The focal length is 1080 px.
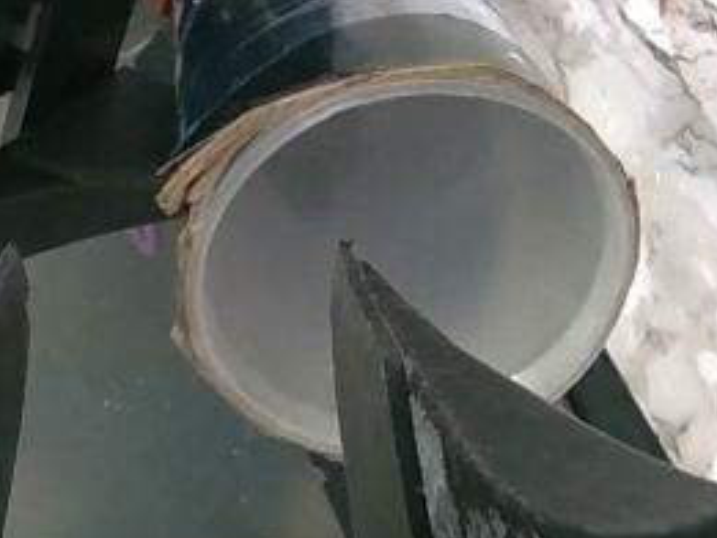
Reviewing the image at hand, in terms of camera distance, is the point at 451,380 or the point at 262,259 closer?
the point at 451,380

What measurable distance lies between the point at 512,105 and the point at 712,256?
0.819 ft

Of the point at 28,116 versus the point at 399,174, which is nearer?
the point at 399,174

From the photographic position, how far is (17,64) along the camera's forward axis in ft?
0.79

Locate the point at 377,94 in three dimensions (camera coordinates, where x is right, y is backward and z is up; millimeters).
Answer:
(3, -161, 26)

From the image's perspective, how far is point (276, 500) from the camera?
53.7 centimetres

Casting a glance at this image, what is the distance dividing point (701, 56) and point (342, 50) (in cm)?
24.8

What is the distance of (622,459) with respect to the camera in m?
0.08

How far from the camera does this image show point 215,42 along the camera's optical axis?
0.20m

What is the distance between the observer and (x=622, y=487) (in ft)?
0.25

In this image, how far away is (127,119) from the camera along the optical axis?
25.4 centimetres

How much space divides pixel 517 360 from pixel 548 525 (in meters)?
0.13

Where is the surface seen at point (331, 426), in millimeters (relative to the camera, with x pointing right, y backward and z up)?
(-5, -177, -25)

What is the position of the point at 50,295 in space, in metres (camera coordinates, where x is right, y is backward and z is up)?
(-0.188, -0.648, -0.016)

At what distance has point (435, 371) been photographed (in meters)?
0.10

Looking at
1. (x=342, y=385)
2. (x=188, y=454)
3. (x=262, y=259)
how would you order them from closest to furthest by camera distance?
(x=342, y=385), (x=262, y=259), (x=188, y=454)

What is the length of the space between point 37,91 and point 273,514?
339 mm

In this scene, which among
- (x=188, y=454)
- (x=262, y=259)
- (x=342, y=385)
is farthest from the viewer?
(x=188, y=454)

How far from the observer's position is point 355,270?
139 millimetres

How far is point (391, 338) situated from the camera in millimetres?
112

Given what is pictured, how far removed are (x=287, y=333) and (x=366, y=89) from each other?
4.3cm

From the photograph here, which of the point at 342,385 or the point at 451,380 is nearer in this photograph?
the point at 451,380

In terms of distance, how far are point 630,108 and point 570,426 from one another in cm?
33.1
